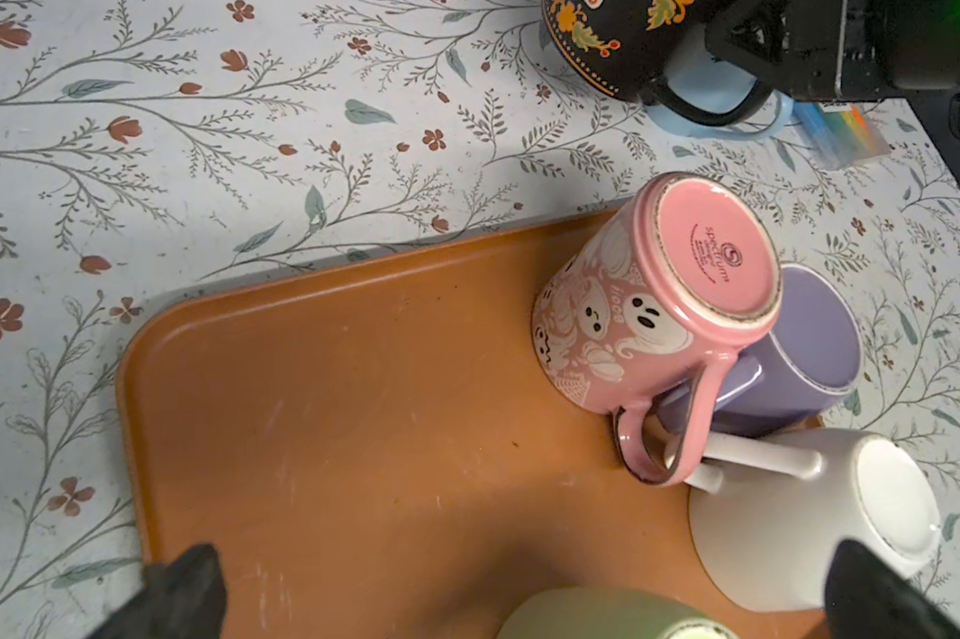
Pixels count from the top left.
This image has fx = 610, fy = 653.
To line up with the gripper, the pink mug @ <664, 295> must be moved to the left in this image.
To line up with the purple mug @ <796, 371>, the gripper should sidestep right.
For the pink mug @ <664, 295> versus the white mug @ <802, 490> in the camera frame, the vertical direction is up.
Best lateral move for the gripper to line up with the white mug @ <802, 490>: right.
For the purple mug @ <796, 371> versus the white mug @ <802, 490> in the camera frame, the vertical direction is up.
